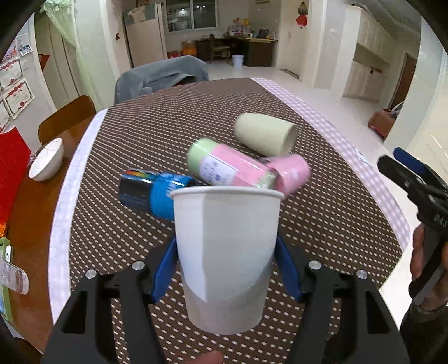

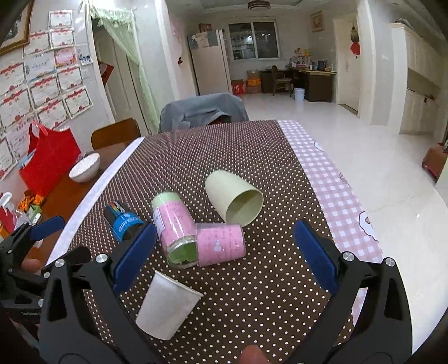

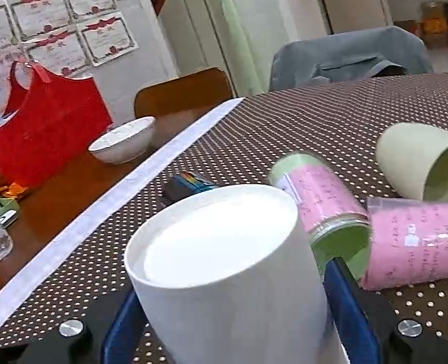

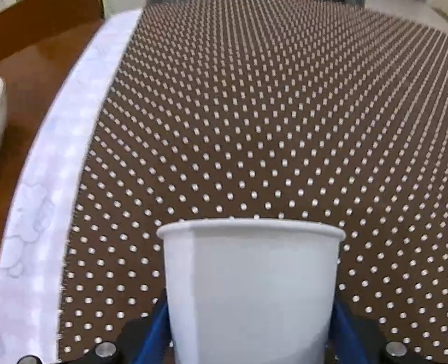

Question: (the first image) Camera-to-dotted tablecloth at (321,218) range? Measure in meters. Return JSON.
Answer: {"estimate_m": 0.246}

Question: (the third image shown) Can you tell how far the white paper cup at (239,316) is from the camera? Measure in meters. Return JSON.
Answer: {"estimate_m": 0.074}

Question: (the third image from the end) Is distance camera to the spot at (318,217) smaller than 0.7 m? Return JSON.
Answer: {"estimate": true}

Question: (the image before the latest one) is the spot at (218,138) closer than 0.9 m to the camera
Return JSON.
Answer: {"estimate": true}

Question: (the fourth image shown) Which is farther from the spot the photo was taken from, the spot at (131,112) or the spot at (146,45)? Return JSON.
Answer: {"estimate": "spot at (146,45)"}

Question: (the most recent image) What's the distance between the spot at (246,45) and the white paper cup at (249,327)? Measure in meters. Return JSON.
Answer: {"estimate_m": 0.296}

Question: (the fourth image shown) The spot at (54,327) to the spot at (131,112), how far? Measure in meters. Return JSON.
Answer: {"estimate_m": 0.185}

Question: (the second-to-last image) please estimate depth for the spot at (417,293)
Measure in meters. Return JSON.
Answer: {"estimate_m": 0.197}

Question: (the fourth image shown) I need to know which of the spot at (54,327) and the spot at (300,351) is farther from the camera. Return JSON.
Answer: {"estimate": "spot at (54,327)"}

